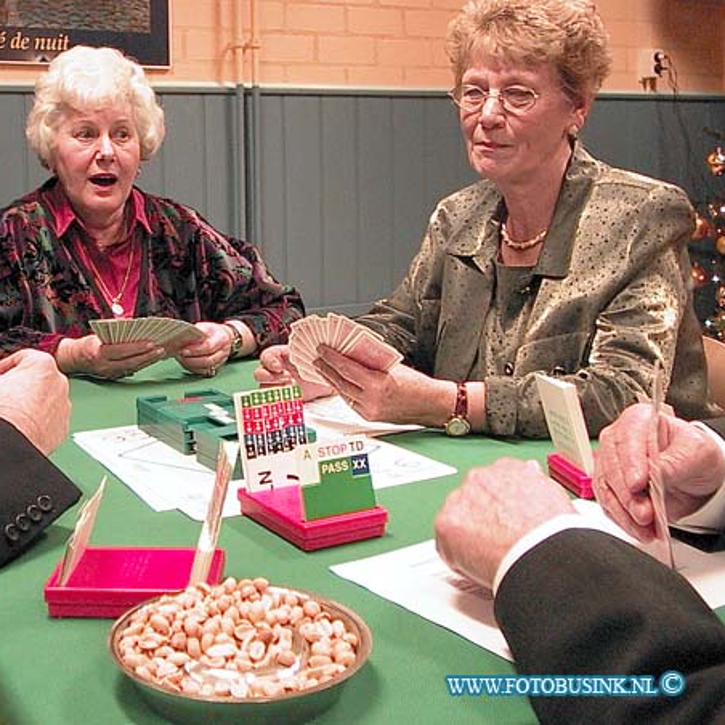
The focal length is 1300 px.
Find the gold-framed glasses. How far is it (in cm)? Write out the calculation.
Position in the image: (504, 97)
Opposite edges: (448, 97), (536, 100)
Apparent span = sqrt((536 - 448)**2 + (100 - 97)**2) = 88 px
Physical span ~ 10.2 cm
Depth = focal length * physical span / apparent span = 1300 * 10.2 / 88 = 150.7 cm
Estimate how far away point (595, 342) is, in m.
1.362
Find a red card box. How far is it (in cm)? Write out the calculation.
Position in the image: (122, 579)
Opposite edges: (44, 597), (223, 555)
Apparent span = sqrt((223 - 44)**2 + (597 - 555)**2) = 184 px
Physical span ~ 13.1 cm
Depth = focal length * physical span / apparent span = 1300 * 13.1 / 184 = 92.6 cm
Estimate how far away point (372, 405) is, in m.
1.317
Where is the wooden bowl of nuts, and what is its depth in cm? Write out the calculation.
Position in the image: (241, 652)
Opposite edges: (109, 652), (369, 652)
Apparent span = 369 - 109 = 260 px
Physical span ~ 15.7 cm
Depth = focal length * physical span / apparent span = 1300 * 15.7 / 260 = 78.5 cm
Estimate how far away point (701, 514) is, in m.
0.978
